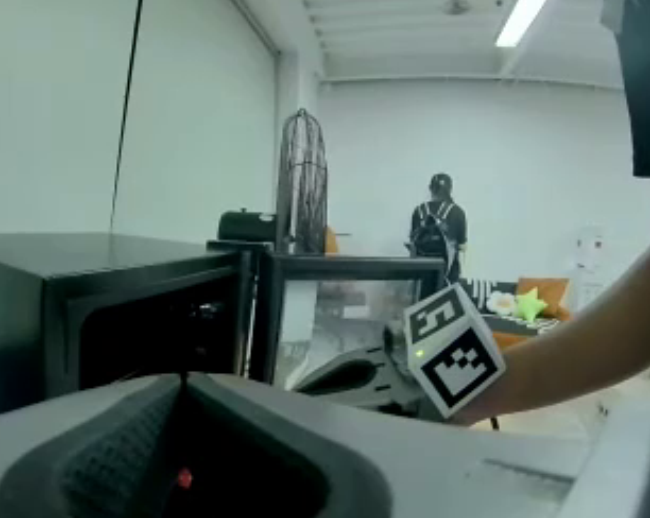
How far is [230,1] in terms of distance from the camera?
1.646 meters

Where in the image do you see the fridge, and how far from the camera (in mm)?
(73, 313), 179 mm

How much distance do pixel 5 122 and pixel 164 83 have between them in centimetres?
79.6

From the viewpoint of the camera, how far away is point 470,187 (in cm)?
357.7

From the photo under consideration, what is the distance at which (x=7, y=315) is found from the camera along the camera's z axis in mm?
160

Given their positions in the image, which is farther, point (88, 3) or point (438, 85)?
point (438, 85)

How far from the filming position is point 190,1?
1221mm

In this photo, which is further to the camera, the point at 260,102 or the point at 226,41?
the point at 260,102

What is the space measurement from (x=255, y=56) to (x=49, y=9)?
1828 mm

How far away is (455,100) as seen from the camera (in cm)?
349.4

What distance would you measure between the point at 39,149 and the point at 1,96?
0.193 metres

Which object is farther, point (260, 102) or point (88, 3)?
point (260, 102)

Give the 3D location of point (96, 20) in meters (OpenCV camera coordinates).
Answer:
(-0.696, -0.823, 0.708)

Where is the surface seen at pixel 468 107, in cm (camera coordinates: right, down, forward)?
(167.2, -157.9, 349.5)

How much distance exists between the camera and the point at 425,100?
3499mm

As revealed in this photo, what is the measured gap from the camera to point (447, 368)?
0.269 meters

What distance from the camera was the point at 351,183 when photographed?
357.7cm

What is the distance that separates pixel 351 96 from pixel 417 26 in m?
1.033
